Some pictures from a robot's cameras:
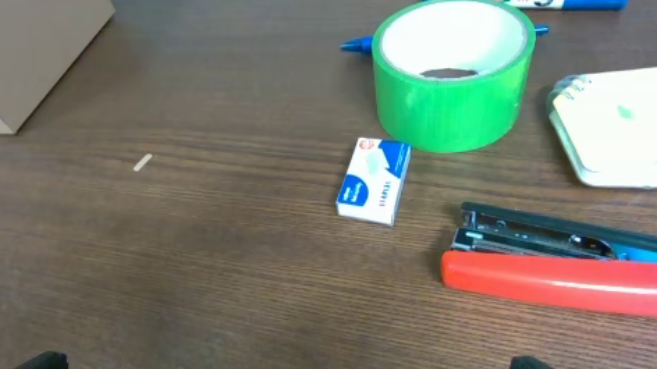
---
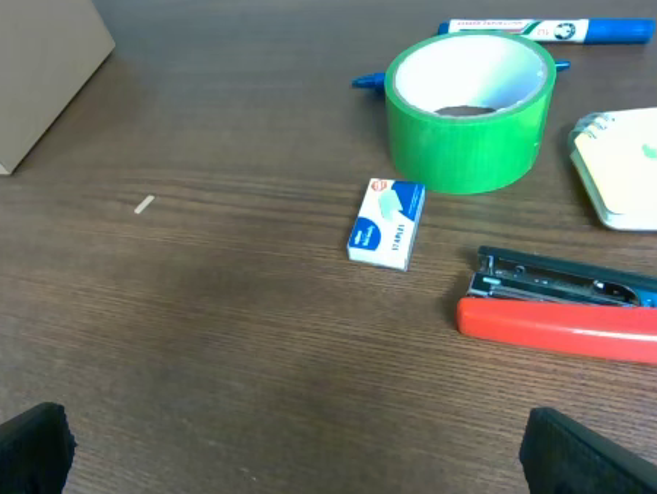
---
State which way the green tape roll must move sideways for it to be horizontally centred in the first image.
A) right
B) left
B)

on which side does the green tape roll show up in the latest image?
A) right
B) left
A)

